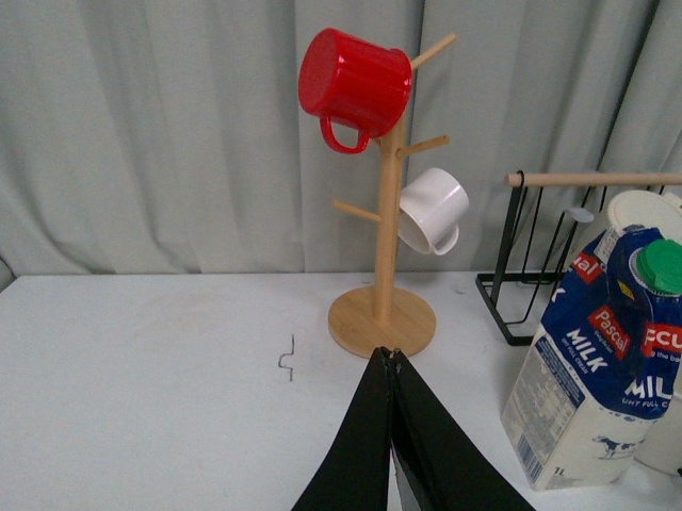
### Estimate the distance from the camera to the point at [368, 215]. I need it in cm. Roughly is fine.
41 cm

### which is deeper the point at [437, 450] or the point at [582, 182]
the point at [582, 182]

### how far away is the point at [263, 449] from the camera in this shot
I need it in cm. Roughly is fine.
36 cm

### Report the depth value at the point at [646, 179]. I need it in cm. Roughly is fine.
45 cm

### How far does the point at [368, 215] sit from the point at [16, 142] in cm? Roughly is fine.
40 cm

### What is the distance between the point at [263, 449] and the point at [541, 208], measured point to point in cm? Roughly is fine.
41 cm

